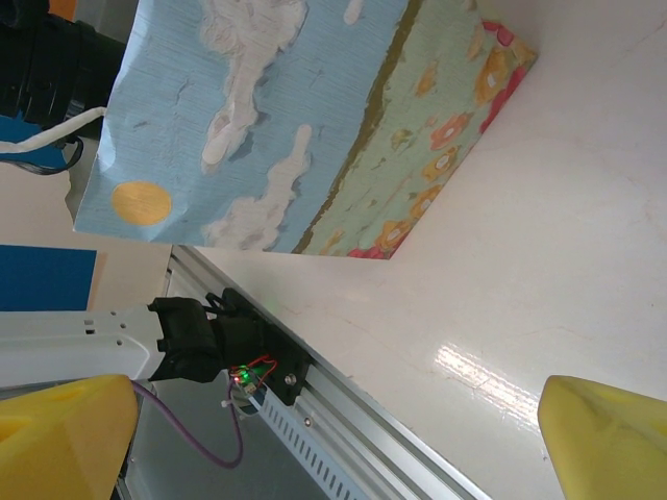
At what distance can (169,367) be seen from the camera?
0.42 metres

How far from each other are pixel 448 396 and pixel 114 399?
31.0cm

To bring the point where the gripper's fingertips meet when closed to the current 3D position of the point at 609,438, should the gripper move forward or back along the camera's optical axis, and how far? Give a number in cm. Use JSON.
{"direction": "back", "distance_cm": 2.2}

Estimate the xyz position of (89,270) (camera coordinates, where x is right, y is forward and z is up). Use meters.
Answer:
(-0.401, 0.673, -0.034)

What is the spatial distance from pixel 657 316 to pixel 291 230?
0.781 feet

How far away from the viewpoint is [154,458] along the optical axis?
75.8 cm

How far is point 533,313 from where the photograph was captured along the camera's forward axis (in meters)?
0.30

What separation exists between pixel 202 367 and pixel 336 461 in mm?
175

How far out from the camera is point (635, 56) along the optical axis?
10.49 inches

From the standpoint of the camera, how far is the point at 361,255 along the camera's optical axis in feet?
1.20

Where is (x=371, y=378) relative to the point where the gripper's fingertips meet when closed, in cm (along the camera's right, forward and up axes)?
(3.8, 31.1, -9.4)

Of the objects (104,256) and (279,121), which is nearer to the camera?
(279,121)

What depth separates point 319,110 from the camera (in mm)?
224

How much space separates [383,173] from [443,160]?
2.56 inches

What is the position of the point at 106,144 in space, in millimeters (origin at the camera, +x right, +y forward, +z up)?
(-104, 188, 49)

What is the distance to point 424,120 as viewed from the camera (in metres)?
0.28

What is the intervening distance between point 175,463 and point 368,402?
0.47 m

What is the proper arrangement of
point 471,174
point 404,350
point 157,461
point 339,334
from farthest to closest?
1. point 157,461
2. point 339,334
3. point 404,350
4. point 471,174

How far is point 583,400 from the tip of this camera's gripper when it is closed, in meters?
0.05

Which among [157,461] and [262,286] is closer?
[262,286]

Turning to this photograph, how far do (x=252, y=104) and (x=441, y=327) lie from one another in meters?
0.25

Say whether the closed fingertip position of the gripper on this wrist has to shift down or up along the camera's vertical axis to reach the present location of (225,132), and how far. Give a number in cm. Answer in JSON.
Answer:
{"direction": "up", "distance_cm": 9.2}

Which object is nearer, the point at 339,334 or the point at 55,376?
the point at 55,376

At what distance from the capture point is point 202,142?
204mm

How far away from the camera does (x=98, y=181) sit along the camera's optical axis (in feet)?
0.66

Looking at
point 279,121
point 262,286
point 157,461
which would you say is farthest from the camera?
point 157,461

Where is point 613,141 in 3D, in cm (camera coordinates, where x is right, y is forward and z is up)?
(18.9, 27.2, 7.3)
